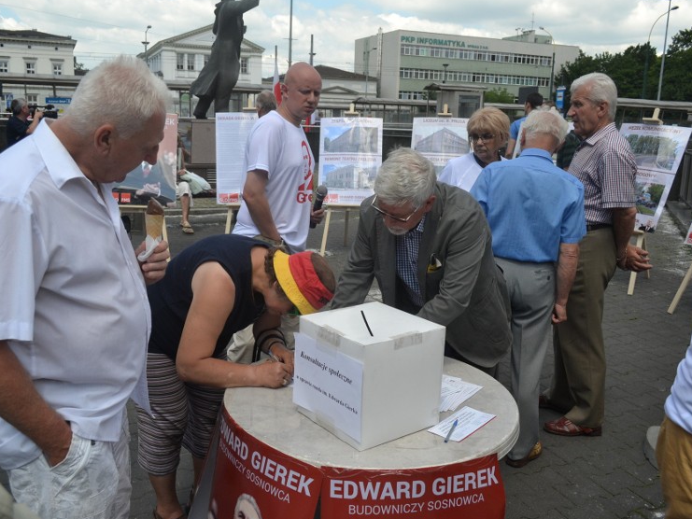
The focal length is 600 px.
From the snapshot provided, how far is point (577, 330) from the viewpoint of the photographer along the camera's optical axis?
11.9 ft

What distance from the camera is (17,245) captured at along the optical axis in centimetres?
130

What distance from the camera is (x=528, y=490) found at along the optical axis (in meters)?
3.16

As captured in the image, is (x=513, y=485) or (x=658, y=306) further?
(x=658, y=306)

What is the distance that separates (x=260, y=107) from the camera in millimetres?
6416

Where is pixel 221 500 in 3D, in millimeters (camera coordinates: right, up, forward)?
(-425, -825, 2040)

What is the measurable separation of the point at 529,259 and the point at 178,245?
6.15m

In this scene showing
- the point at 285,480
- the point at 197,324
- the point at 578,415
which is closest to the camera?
the point at 285,480

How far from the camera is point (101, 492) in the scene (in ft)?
5.17

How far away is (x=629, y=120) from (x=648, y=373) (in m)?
16.2

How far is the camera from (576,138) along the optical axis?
741 centimetres

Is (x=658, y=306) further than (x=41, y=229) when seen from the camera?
Yes

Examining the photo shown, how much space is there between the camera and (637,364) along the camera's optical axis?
483 centimetres

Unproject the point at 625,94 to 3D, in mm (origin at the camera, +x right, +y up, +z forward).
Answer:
(26463, 15631, 57196)

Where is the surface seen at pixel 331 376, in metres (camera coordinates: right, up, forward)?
(-0.05, -0.36, 1.84)

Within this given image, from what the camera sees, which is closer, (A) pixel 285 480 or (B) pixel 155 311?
(A) pixel 285 480

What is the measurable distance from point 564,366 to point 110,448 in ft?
9.73

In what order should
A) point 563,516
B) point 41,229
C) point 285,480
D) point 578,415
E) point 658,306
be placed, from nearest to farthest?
point 41,229 < point 285,480 < point 563,516 < point 578,415 < point 658,306

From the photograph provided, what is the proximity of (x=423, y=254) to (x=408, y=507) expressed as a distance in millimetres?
1125

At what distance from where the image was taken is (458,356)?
288cm

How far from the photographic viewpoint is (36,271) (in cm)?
136

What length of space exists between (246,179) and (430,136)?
4.80 meters

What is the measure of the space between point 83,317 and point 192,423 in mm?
1375
